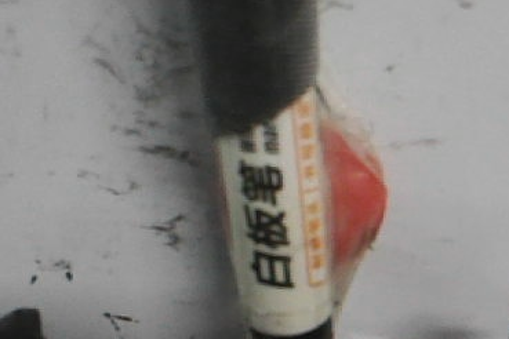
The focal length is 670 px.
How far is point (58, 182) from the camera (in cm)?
12.7
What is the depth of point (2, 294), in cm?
13.6
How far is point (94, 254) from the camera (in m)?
0.133
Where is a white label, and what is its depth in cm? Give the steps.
Pixel: (273, 163)
Endpoints: (230, 221), (326, 210)
Size in pixels = sqrt((326 - 230)^2 + (221 - 210)^2) = 97 px
Physical size: about 1.5 cm
Distance = focal length * physical size / size in pixels = 670 * 1.5 / 97 = 10.4 cm
